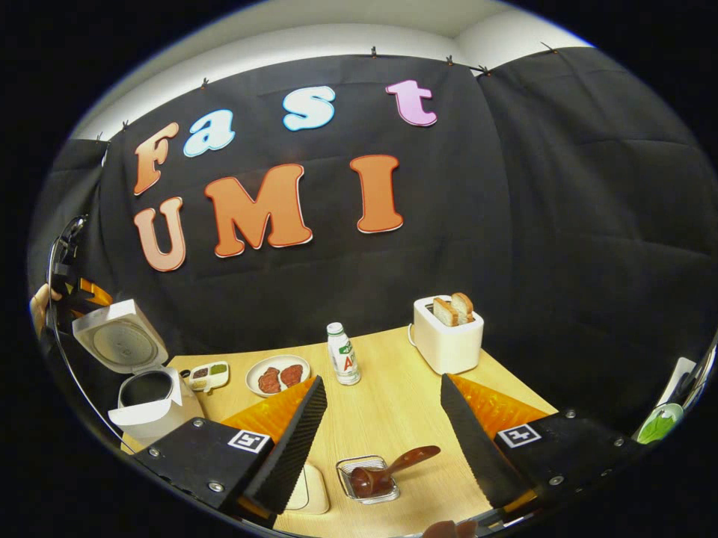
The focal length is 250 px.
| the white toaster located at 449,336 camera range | 452 millimeters. |
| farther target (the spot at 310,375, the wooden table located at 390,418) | The spot at 310,375. |
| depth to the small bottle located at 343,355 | 506 millimeters. |
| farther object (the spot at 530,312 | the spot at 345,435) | The spot at 530,312. |
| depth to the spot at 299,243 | 754 millimeters. |
